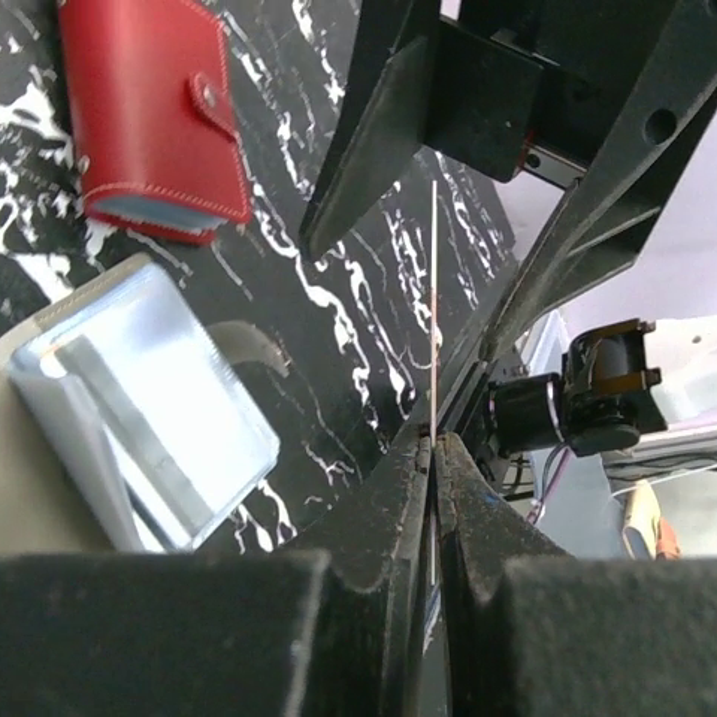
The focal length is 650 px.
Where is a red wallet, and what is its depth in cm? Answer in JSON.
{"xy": [142, 45], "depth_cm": 26.5}
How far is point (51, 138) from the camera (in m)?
0.255
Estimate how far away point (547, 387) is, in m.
0.520
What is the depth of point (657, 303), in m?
0.765
